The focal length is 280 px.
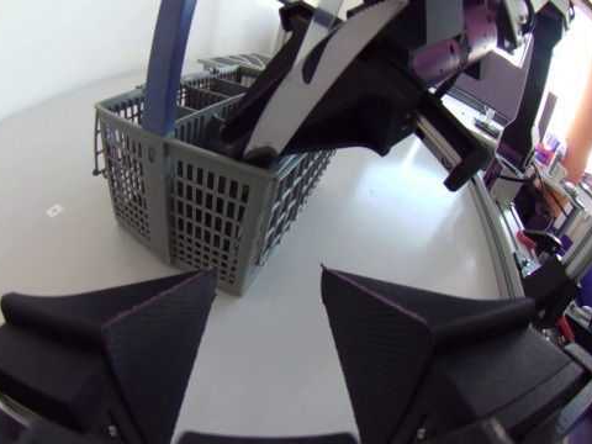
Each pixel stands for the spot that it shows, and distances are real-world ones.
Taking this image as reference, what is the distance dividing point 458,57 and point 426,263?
23.2 cm

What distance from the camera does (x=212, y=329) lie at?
18.6 centimetres

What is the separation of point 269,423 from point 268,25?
59.33 inches

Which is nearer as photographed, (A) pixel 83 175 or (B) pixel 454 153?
(B) pixel 454 153

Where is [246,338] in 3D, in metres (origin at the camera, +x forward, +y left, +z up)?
(0.188, 0.034, -0.085)

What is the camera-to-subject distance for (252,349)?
0.18 m

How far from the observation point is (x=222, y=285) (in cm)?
21.0

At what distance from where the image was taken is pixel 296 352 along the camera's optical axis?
19.1 centimetres

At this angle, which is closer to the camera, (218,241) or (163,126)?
(163,126)

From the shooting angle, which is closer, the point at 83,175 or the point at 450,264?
the point at 83,175

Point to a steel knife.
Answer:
[327, 56]

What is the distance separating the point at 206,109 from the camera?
18.0 cm

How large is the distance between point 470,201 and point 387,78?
0.47 m

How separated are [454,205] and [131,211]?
47.7 centimetres

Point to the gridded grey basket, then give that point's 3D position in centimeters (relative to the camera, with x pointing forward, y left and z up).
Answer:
(193, 196), at (16.4, 6.3, 1.5)

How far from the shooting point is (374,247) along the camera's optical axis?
301 mm

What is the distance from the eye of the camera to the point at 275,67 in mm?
131

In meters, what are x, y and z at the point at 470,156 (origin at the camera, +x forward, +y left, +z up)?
(0.109, -0.082, 0.028)

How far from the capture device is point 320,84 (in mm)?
110
